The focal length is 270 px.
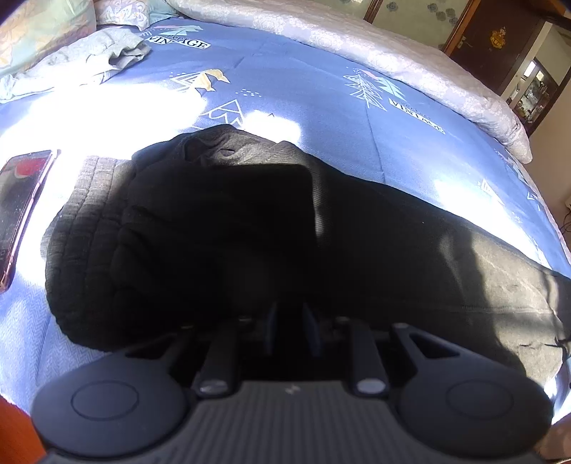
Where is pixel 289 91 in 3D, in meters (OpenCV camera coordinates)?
(-0.004, -0.242, 0.370)

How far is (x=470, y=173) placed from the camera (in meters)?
0.440

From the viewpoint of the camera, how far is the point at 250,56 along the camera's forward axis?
438 millimetres

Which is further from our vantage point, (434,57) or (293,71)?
(434,57)

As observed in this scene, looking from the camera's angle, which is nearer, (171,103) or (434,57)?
(171,103)

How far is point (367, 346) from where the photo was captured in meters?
0.076

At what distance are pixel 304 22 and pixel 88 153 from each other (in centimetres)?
76.5

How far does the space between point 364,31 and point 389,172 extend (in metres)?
0.945

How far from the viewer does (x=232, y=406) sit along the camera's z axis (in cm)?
5.1

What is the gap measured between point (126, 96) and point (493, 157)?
2.949 feet

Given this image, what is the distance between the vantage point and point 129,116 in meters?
0.237

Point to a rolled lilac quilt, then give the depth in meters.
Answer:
[393, 57], 0.637 meters

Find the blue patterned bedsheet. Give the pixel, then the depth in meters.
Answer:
(303, 79), 0.425 meters

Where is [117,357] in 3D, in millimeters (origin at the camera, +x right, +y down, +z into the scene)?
(-52, 34, 62)

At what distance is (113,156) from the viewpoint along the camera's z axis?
0.199m

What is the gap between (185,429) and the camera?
4.3 cm

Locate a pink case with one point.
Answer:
[21, 214]

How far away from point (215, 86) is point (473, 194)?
45.3cm

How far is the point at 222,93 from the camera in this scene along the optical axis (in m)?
0.314

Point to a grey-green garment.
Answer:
(89, 57)

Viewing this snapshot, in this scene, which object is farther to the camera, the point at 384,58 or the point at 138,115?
the point at 384,58
